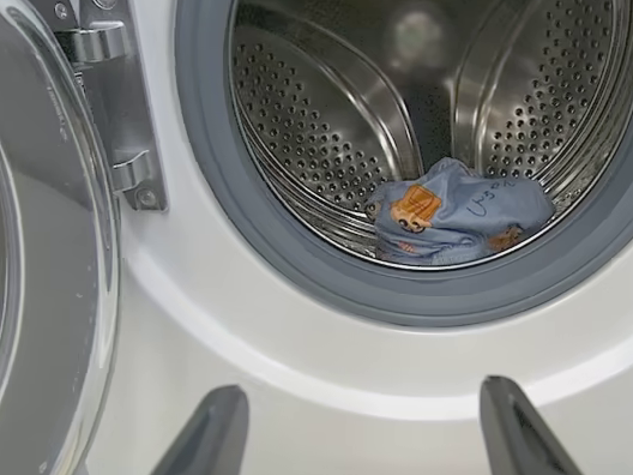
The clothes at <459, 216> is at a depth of 51.0cm.
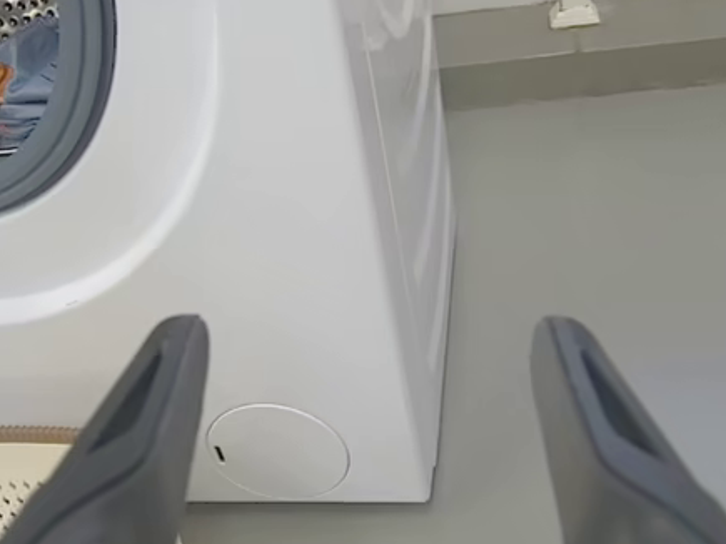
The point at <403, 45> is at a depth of 59.3cm.
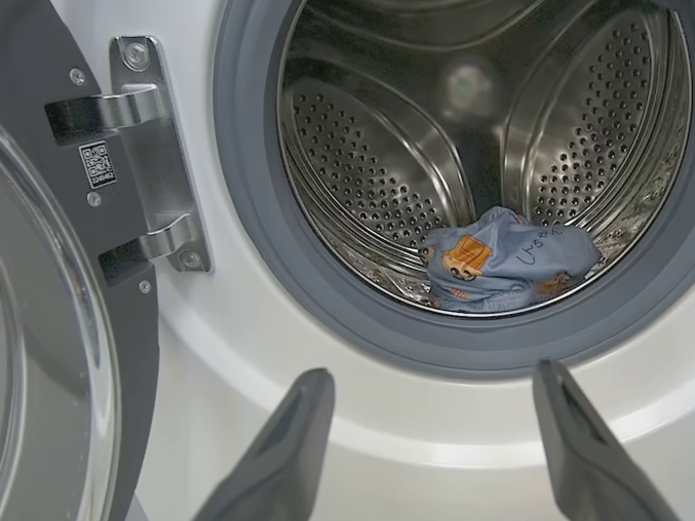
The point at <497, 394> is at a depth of 37.5cm.
